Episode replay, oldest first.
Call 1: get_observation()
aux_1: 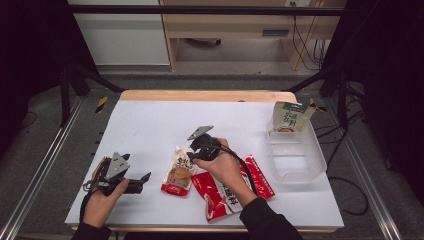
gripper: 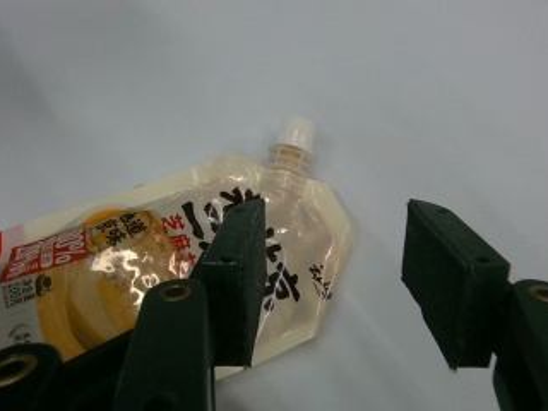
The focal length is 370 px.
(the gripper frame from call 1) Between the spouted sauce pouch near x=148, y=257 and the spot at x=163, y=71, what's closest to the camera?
spouted sauce pouch near x=148, y=257
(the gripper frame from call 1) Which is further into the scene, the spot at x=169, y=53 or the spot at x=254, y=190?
spot at x=169, y=53
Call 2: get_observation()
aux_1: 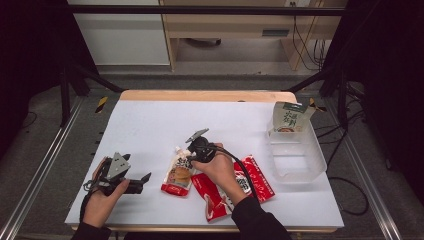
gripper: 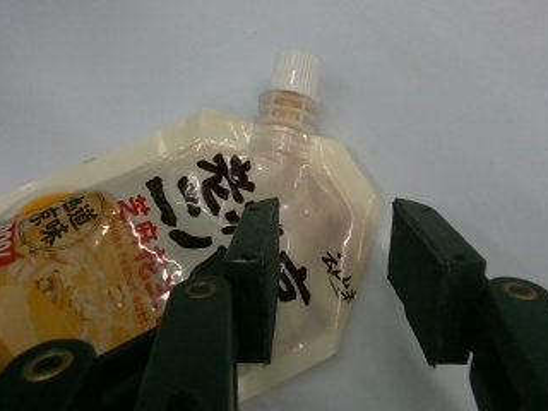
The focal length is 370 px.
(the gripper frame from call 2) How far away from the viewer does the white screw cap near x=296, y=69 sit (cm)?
12.7
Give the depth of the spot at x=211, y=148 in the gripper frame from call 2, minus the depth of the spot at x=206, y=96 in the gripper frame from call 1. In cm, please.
-7.8
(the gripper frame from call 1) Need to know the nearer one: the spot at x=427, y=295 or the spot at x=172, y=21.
spot at x=427, y=295
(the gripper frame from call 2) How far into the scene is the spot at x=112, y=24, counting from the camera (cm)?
16.8
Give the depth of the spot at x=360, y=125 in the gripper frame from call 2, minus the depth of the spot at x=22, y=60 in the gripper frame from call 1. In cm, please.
-7.7
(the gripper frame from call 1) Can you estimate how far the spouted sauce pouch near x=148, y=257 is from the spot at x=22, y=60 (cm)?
15.1
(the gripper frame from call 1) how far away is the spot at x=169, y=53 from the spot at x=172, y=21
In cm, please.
2.8
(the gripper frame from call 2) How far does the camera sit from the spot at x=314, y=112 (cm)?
12.9
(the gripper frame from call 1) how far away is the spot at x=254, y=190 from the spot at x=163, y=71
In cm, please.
9.8
